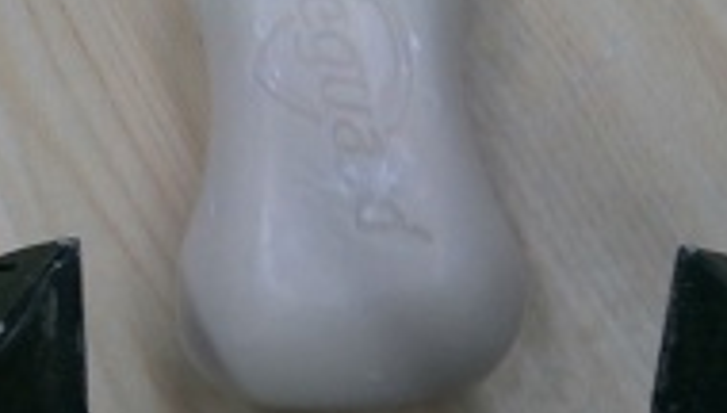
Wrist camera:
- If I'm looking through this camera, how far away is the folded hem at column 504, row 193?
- Not found.
- Can you tell how far the white soap bar at column 350, row 124 is from the camera?
- Approx. 11.9 centimetres.
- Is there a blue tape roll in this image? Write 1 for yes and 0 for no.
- 0
- I'd like the distance from the camera to the spot at column 227, row 185.
- Approx. 11.9 centimetres.
